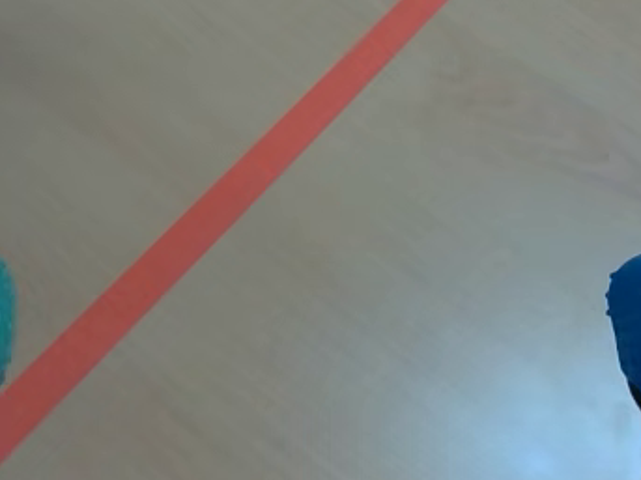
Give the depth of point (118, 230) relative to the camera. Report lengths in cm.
33 cm.
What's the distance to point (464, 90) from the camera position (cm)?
38 cm.
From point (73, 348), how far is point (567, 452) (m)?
0.21 m.
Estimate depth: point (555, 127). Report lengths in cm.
37 cm.
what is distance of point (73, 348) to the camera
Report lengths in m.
0.30 m.
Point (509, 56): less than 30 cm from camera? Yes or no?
No.
